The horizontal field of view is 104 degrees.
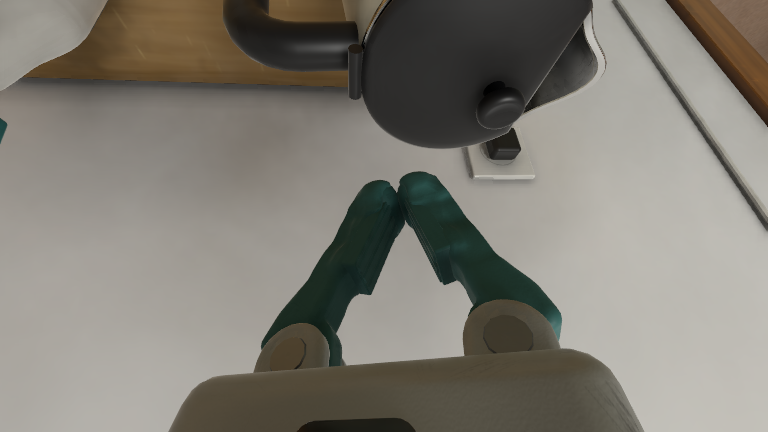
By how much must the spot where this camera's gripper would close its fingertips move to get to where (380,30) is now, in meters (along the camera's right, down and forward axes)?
(-0.009, -0.075, 0.012)

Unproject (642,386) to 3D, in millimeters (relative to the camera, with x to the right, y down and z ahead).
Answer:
(253, 167, 294)

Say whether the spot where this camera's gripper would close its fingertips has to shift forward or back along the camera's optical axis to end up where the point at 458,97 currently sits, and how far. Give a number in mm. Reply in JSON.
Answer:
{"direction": "forward", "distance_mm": 42}

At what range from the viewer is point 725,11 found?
123.0 cm

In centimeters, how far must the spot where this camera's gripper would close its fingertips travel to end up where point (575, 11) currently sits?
11.2

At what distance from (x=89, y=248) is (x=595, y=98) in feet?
2.264

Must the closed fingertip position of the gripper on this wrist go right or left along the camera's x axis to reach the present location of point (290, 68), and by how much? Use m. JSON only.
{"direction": "left", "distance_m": 0.057}

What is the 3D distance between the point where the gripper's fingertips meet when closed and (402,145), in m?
0.288

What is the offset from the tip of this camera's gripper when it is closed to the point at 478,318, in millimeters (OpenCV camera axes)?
(13, 30, -58)

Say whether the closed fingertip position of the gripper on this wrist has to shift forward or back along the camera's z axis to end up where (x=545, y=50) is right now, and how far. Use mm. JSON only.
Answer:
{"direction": "forward", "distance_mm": 22}

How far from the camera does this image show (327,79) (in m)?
0.410

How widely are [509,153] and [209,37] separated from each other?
38.2 centimetres

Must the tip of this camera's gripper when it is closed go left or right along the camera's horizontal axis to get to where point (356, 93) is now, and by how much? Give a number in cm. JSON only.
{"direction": "left", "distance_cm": 2.2}

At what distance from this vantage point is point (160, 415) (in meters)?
0.247

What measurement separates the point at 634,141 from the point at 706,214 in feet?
0.427

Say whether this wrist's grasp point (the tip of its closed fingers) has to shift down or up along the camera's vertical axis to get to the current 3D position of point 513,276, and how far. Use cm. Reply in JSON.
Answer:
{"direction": "down", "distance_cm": 2.2}

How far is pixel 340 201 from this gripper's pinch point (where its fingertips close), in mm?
236

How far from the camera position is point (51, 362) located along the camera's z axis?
0.256m

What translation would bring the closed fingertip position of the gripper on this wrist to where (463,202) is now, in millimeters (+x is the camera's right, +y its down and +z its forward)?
(90, -9, 244)

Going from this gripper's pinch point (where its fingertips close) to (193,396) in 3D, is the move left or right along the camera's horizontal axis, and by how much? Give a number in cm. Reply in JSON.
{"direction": "left", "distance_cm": 4.1}
